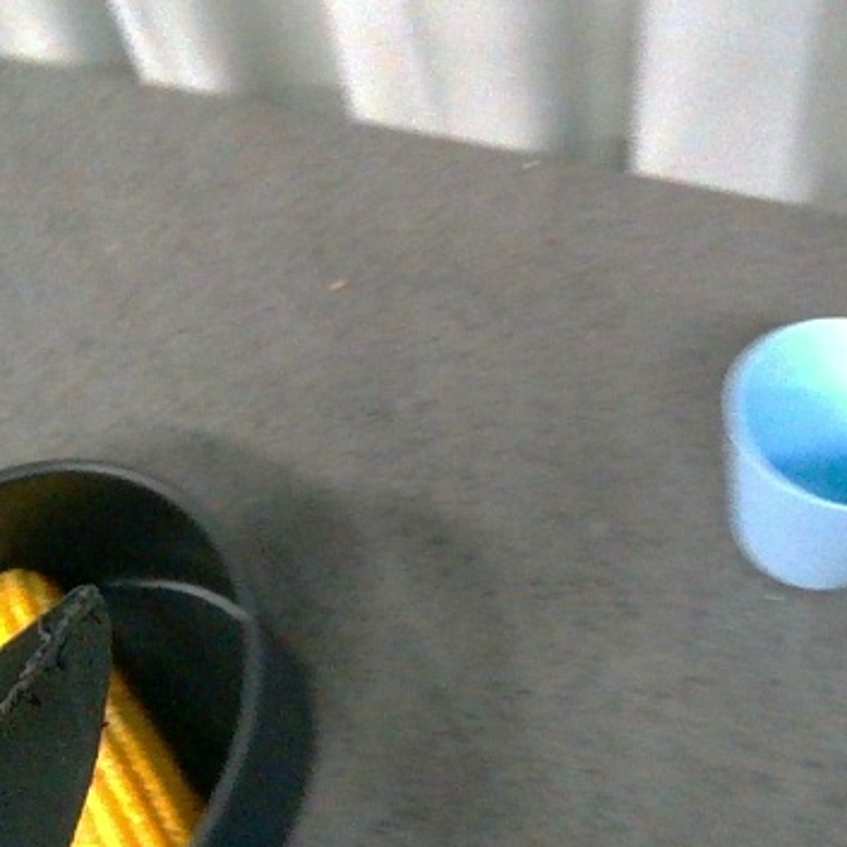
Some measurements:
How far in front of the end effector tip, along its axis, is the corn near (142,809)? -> Close to 12.3cm.
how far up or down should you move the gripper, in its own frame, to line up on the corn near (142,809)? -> Shift 20.1cm down.
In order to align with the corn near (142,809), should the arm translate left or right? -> The corn near (142,809)? left.
